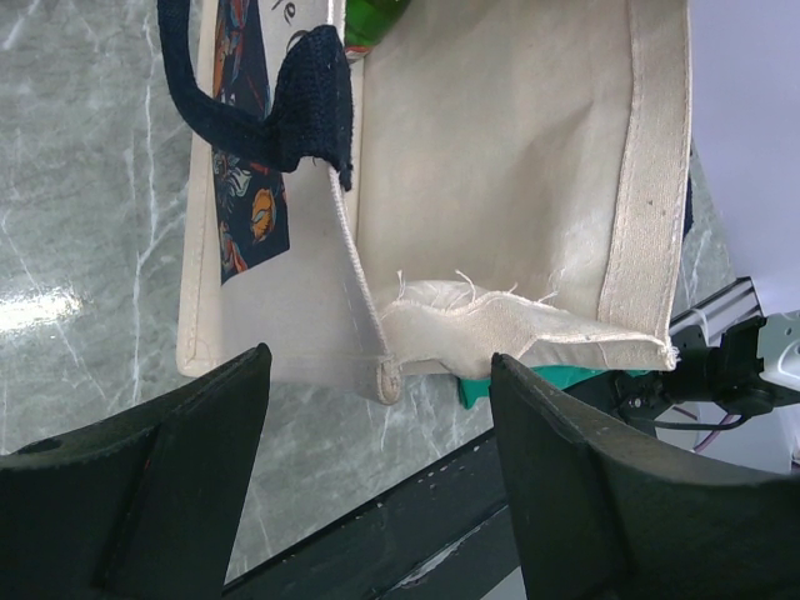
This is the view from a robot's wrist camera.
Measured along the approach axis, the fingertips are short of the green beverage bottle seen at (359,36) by 34 centimetres.
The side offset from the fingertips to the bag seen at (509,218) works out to 7 centimetres right.
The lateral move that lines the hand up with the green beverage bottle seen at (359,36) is 3 centimetres left.
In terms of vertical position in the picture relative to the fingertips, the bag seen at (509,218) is further up.
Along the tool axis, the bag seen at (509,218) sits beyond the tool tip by 14 centimetres.
